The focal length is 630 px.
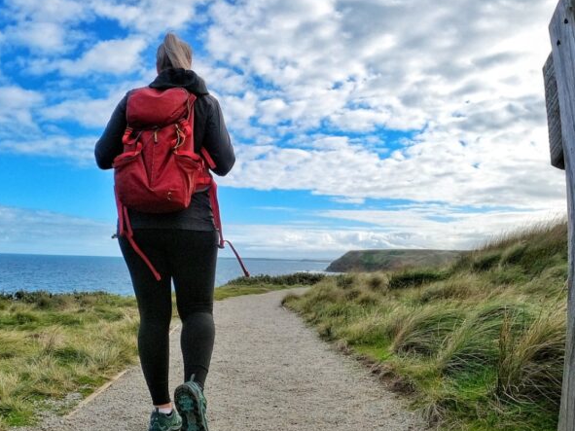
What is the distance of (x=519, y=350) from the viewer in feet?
13.6

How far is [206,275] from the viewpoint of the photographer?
3510 mm

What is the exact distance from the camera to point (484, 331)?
204 inches

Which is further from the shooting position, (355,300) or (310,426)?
(355,300)

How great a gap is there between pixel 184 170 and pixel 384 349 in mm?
3957

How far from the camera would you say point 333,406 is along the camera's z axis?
4741 millimetres

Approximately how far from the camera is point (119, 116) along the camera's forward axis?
3471mm

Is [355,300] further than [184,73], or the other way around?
[355,300]

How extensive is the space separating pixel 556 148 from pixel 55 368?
4.74 metres

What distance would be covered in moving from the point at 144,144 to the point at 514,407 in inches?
103

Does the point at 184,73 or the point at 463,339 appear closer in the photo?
the point at 184,73

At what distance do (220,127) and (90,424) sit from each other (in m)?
2.15

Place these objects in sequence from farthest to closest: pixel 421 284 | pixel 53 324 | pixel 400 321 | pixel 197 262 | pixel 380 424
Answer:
pixel 421 284, pixel 53 324, pixel 400 321, pixel 380 424, pixel 197 262

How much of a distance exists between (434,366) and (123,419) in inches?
92.1

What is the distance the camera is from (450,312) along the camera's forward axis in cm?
633

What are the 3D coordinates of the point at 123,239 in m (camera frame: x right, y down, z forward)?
(-0.93, 0.14, 3.48)

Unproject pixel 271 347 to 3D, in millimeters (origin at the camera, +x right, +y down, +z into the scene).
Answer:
(-220, 1660, 8061)

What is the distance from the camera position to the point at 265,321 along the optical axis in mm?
11533

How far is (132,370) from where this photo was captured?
241 inches

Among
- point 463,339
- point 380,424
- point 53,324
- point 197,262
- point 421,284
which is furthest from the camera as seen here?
point 421,284

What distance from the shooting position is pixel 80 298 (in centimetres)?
1646

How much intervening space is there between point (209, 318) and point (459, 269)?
383 inches

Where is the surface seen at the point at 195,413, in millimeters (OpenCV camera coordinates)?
(-495, 1035, 3336)
